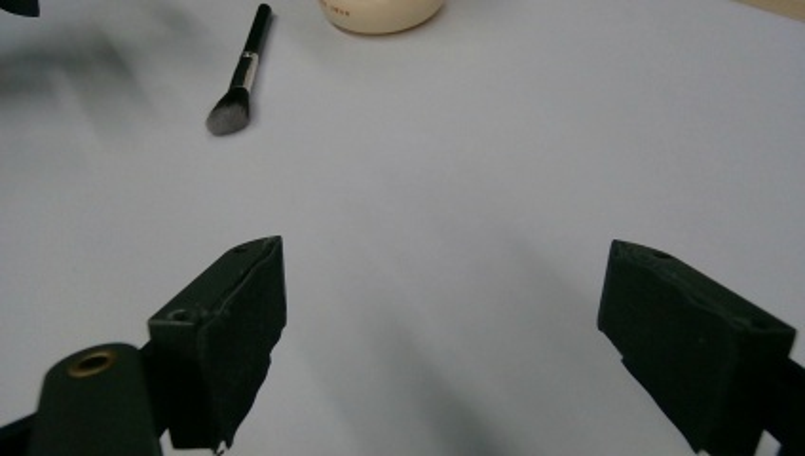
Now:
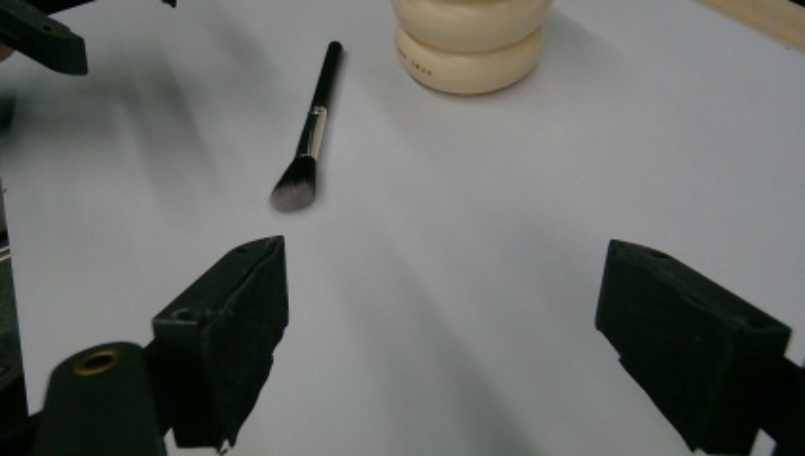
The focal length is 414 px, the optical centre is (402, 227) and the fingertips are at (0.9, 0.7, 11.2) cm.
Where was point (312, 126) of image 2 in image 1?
[245, 67]
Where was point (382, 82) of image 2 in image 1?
[308, 32]
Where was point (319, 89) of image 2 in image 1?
[250, 39]
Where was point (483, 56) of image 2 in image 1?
out of view
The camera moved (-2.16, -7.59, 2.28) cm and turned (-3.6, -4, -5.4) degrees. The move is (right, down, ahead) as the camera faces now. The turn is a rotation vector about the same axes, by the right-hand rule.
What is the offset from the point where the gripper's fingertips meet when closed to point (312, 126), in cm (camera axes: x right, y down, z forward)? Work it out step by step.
Match in image 1: (245, 67)
Lens distortion: small
With the camera's turn undone = (245, 67) rotated by (3.6, 4, 5.4) degrees = (290, 27)
Parallax in y = 27 - 126 = -99 px
Pixels from centre = 27 - 227 = -200 px
Depth = (focal length * move down - pixels from centre * move ahead) / parallax = (414 * (-7.59) - (-200) * 2.28) / (-99) = (-3142.26 - (-456)) / (-99) = -2686.26 / (-99) = 27.1 cm
Right of the camera = (x - centre x) * depth / focal length = (312 - 402) * 27.1 / 414 = -5.9 cm
Down from the camera = (y - centre y) * depth / focal length = (126 - 227) * 27.1 / 414 = -6.6 cm
From the fingertips = (right, down, depth) - fingertips = (-5.9, -6.6, 27.1) - (0.9, 0.7, 11.2) = (-6.8, -7.3, 15.9) cm
Between the fingers? no
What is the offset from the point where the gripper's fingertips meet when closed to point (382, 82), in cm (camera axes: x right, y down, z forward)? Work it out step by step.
Match in image 1: (308, 32)
Lens distortion: small
With the camera's turn undone = (308, 32) rotated by (3.6, 4, 5.4) degrees = (356, -5)
Parallax in y = -5 - 82 = -87 px
Pixels from centre = -5 - 227 = -232 px
Depth = (focal length * move down - pixels from centre * move ahead) / parallax = (414 * (-7.59) - (-232) * 2.28) / (-87) = (-3142.26 - (-528.96)) / (-87) = -2613.3 / (-87) = 30.0 cm
Right of the camera = (x - centre x) * depth / focal length = (382 - 402) * 30.0 / 414 = -1.4 cm
Down from the camera = (y - centre y) * depth / focal length = (82 - 227) * 30.0 / 414 = -10.5 cm
From the fingertips = (right, down, depth) - fingertips = (-1.4, -10.5, 30.0) - (0.9, 0.7, 11.2) = (-2.3, -11.2, 18.8) cm
Between the fingers? no
